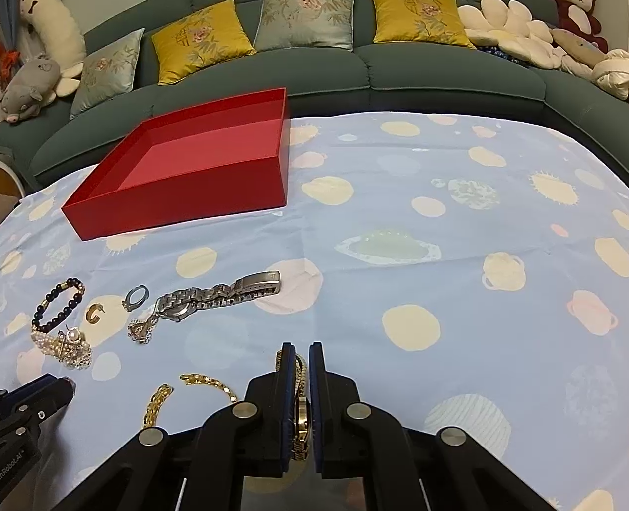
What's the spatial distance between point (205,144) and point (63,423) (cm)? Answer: Approximately 38.1 centimeters.
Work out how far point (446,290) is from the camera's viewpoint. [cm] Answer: 18.3 centimeters, roughly.
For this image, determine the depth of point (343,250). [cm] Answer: It's about 21.8 centimeters away.
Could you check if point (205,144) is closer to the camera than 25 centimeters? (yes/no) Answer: No.
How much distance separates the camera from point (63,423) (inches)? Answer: Looks like 5.1 inches.
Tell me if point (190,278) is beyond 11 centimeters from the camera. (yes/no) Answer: Yes.
